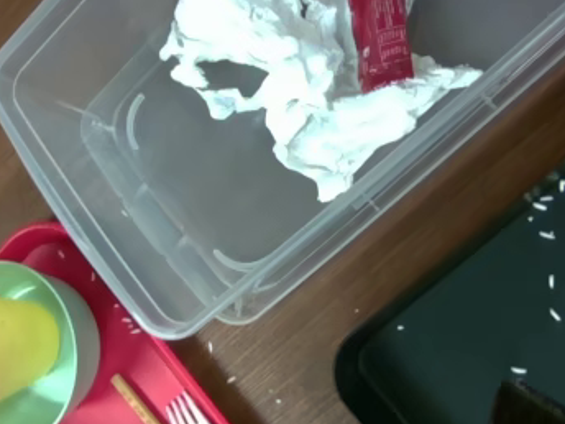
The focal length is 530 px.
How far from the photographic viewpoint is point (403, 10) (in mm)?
291

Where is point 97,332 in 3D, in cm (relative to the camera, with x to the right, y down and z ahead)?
(-12.3, 8.0, 34.5)

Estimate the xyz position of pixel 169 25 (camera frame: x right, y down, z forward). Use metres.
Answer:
(-0.074, -0.122, 0.342)

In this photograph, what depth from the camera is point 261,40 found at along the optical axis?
0.28 metres

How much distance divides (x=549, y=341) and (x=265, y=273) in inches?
6.48

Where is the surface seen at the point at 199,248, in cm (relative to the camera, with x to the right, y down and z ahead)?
(-5.4, 2.4, 33.9)

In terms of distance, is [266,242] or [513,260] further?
[266,242]

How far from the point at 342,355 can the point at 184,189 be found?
0.14 metres

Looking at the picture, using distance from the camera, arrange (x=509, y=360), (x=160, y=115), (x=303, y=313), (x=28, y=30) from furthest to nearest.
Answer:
(x=160, y=115)
(x=303, y=313)
(x=509, y=360)
(x=28, y=30)

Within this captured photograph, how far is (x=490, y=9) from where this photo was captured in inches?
12.26

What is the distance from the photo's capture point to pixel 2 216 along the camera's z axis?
1.266ft

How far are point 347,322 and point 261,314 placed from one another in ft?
0.17

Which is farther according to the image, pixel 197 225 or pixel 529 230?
pixel 197 225

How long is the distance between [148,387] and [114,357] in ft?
0.10

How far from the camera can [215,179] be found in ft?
1.12

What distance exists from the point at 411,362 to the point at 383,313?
32mm

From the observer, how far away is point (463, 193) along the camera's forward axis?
12.14 inches

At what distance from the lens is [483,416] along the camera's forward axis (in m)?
0.30

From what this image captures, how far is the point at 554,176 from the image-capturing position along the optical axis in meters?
0.29

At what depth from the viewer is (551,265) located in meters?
0.29

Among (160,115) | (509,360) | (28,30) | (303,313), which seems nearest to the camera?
(28,30)

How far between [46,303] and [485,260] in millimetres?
271
